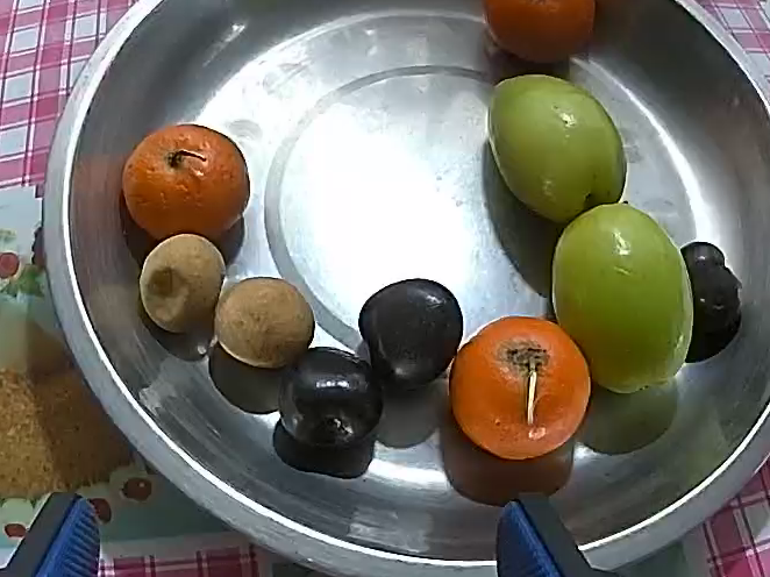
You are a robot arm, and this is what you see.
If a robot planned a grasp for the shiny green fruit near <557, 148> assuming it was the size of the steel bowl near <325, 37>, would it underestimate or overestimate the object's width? overestimate
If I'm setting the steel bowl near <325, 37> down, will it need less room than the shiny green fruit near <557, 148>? no
